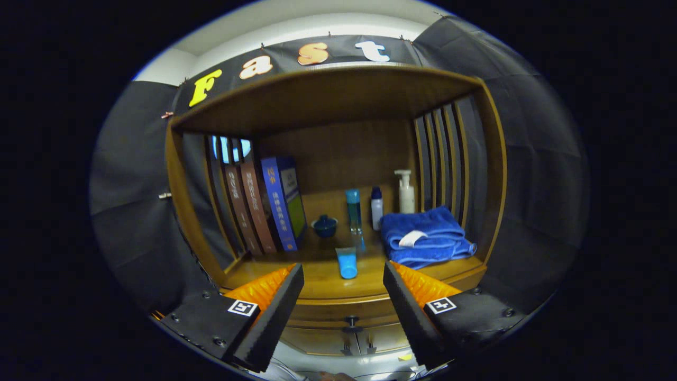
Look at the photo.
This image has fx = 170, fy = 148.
Q1. please estimate depth for the countertop stand books @ (x=280, y=203)
(A) 237 mm
(B) 392 mm
(C) 86 mm
(D) 143 mm
A1. (B) 392 mm

Q2. please estimate depth for the surface at (x=239, y=115)
(A) 133 mm
(B) 70 mm
(C) 254 mm
(D) 37 mm
A2. (C) 254 mm

Q3. please estimate depth for the pump bottle @ (x=405, y=191)
(A) 932 mm
(B) 455 mm
A3. (B) 455 mm

Q4. please estimate depth for the blue tube @ (x=347, y=262)
(A) 310 mm
(B) 156 mm
A4. (A) 310 mm

Q5. please estimate depth for the small dark knob @ (x=351, y=320)
(A) 105 mm
(B) 227 mm
A5. (B) 227 mm

Q6. please estimate depth for the surface at (x=445, y=149)
(A) 3055 mm
(B) 371 mm
(C) 1513 mm
(D) 750 mm
A6. (B) 371 mm

